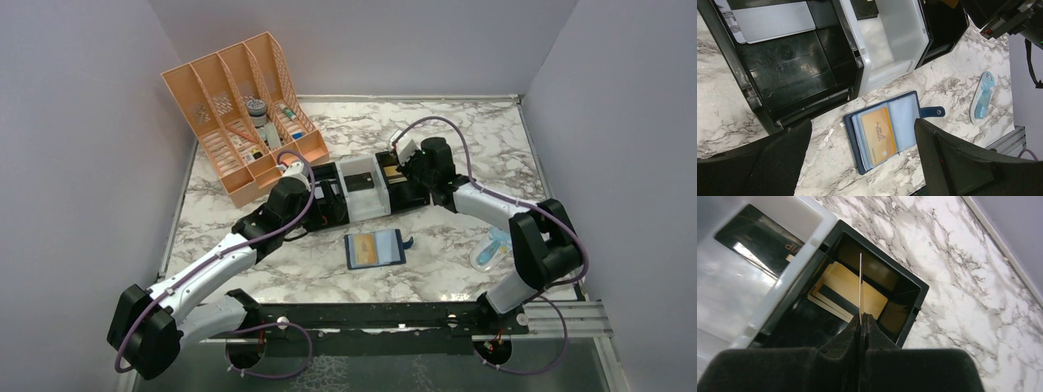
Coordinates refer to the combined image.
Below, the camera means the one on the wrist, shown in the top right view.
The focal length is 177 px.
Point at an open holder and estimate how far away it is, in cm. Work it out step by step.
Pixel: (907, 108)
Edge pixels: (887, 100), (904, 150)
Span in the image = √((904 - 887)² + (150 - 100)²) = 53 px
Real span ≈ 10.0 cm
Depth = focal length · real span / span in the image = 177 · 10.0 / 53 = 33.4 cm
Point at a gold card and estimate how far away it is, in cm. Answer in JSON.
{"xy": [879, 132], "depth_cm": 30.0}
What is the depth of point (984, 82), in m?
0.499
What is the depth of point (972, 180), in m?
0.067
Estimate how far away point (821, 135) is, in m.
0.260
